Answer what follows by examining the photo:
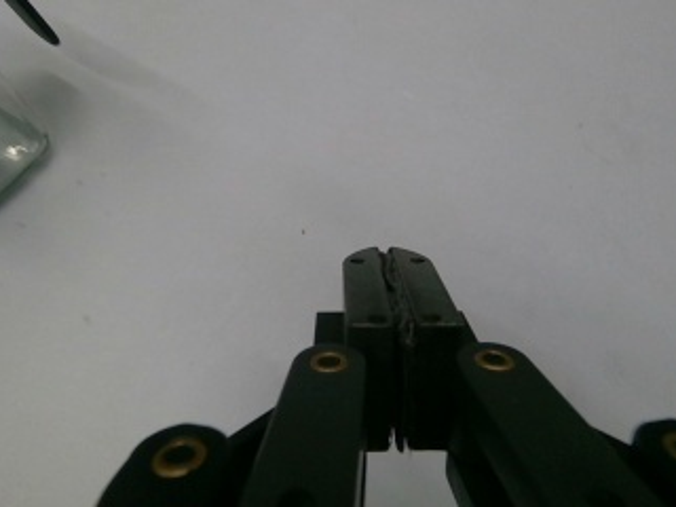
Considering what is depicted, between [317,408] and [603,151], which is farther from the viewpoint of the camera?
[603,151]

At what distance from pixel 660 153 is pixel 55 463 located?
260 millimetres

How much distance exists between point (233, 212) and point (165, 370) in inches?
2.58

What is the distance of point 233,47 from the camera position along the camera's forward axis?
0.751 ft

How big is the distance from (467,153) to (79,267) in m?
0.164

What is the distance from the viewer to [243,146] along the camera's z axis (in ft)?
0.659

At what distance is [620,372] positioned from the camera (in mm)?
155

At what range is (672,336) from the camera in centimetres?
16.0

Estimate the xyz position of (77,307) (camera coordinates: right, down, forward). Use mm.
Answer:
(-95, 20, 168)

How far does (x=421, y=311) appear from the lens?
79 millimetres

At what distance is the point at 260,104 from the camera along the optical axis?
0.694 feet

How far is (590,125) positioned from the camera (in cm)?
20.4

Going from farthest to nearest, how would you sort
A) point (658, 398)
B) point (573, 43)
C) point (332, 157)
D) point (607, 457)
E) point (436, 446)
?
point (573, 43) > point (332, 157) > point (658, 398) > point (436, 446) > point (607, 457)

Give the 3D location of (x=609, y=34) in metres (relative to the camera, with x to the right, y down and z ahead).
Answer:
(0.139, -0.112, 0.231)

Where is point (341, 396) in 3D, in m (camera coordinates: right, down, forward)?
(0.000, 0.020, 0.063)

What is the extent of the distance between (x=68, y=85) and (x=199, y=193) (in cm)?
9.5

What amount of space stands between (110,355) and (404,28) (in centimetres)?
20.3

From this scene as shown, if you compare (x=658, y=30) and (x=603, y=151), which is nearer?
(x=603, y=151)

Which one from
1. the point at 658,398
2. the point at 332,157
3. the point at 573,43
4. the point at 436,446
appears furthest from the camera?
the point at 573,43

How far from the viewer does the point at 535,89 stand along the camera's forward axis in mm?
215

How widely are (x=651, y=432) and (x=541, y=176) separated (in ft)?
0.503

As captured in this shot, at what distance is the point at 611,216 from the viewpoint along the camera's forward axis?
7.20 inches

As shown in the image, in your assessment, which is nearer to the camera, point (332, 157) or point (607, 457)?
point (607, 457)
